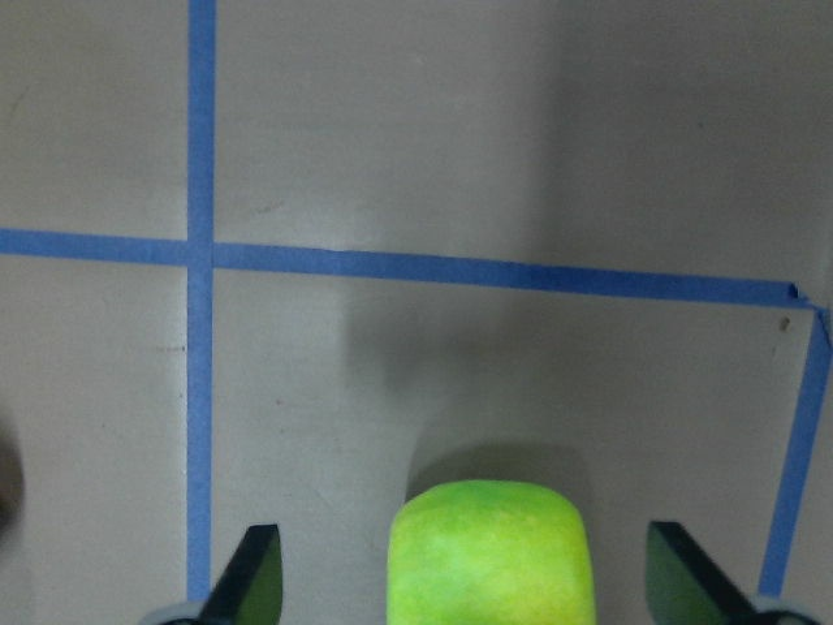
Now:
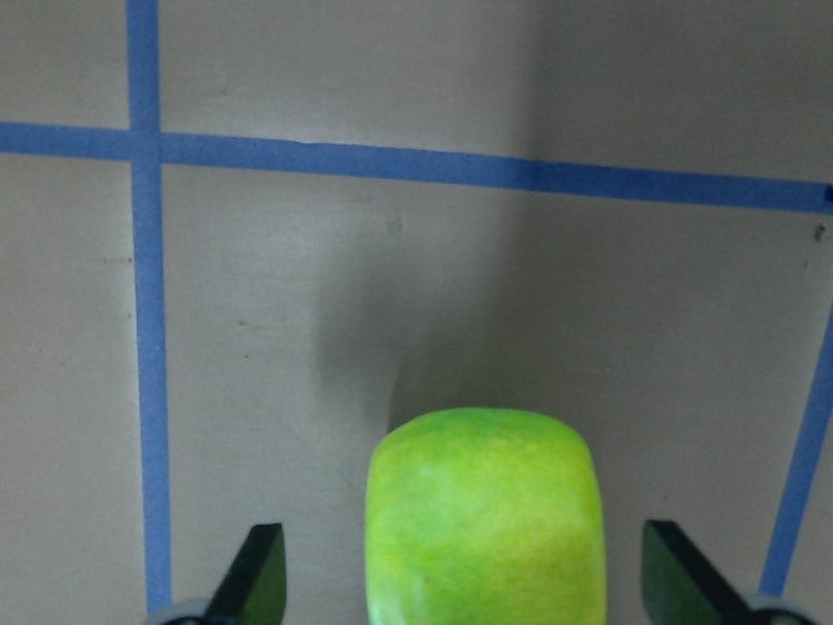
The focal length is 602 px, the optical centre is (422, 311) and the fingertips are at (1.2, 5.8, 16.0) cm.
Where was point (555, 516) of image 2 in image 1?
[550, 581]
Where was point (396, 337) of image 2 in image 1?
[413, 414]
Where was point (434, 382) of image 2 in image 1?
[446, 454]
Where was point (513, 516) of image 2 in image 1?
[515, 581]
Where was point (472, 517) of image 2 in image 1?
[479, 582]
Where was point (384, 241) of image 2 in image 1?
[403, 333]
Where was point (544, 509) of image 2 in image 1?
[541, 576]
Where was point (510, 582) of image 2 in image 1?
out of view
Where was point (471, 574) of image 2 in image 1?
out of view
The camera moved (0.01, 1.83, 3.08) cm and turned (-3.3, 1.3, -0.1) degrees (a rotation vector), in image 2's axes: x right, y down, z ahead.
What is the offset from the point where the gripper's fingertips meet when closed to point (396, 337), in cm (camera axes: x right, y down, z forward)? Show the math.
Match in image 1: (413, 414)
Lens distortion: small
With the camera's turn undone = (413, 414) rotated by (3.3, -1.3, 0.1) degrees = (399, 379)
Shift in y = 379 - 337 = 42 px
Pixels from centre = 379 - 311 = 68 px
Depth = (focal length · move down - pixels from centre · move ahead) / shift = (602 · 1.83 - 68 · 3.08) / 42 = (1101.66 - 209.44) / 42 = 892.22 / 42 = 21.2 cm
Right of the camera = (x - centre x) · depth / focal length = (396 - 422) · 21.2 / 602 = -0.9 cm
Down from the camera = (y - centre y) · depth / focal length = (337 - 311) · 21.2 / 602 = 0.9 cm
From the fingertips = (right, down, depth) - fingertips = (-0.9, 0.9, 21.2) - (1.2, 5.8, 16.0) = (-2.1, -4.9, 5.2) cm
Between the fingers? no
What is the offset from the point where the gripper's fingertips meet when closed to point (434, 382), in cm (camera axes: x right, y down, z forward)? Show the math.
Match in image 1: (446, 454)
Lens distortion: small
With the camera's turn undone = (446, 454) rotated by (3.3, -1.3, 0.1) degrees = (432, 418)
Shift in y = 418 - 382 = 36 px
Pixels from centre = 418 - 311 = 107 px
Depth = (focal length · move down - pixels from centre · move ahead) / shift = (602 · 1.83 - 107 · 3.08) / 36 = (1101.66 - 329.56) / 36 = 772.1 / 36 = 21.4 cm
Right of the camera = (x - centre x) · depth / focal length = (434 - 422) · 21.4 / 602 = 0.4 cm
Down from the camera = (y - centre y) · depth / focal length = (382 - 311) · 21.4 / 602 = 2.5 cm
From the fingertips = (right, down, depth) - fingertips = (0.4, 2.5, 21.4) - (1.2, 5.8, 16.0) = (-0.8, -3.3, 5.4) cm
Between the fingers? no
